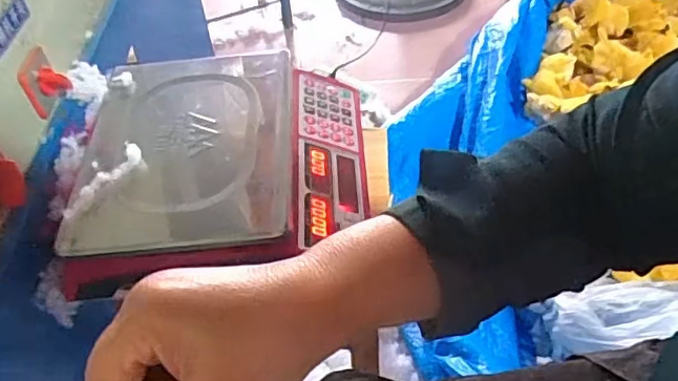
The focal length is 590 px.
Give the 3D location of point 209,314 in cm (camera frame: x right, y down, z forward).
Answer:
(-5.3, 5.0, 24.0)

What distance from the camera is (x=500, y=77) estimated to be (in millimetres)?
1259

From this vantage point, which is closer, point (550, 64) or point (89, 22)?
point (89, 22)

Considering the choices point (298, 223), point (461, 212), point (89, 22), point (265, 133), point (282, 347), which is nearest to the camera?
point (282, 347)

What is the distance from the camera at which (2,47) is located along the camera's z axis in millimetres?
585

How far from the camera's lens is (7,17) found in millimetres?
599

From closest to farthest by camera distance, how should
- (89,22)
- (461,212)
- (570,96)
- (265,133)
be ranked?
(461,212) < (265,133) < (89,22) < (570,96)

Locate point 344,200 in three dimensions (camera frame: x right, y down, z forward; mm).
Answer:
(6, 12, 654)

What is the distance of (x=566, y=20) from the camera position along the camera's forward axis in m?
1.45

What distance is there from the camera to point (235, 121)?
0.67 metres

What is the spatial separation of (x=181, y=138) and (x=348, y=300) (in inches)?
17.38

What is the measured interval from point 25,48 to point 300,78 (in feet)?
1.02

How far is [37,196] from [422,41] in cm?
128.0

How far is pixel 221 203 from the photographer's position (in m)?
0.58

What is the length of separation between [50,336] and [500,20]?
1.19 metres

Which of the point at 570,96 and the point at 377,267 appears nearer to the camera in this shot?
the point at 377,267

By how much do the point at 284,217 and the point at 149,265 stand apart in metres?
0.14

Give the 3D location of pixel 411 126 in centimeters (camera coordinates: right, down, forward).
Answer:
(15.4, -13.5, 123.8)

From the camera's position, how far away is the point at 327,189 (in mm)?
652

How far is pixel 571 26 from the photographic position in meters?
1.43

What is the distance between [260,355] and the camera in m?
0.24

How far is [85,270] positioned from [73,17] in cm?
35.2

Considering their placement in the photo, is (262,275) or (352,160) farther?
(352,160)
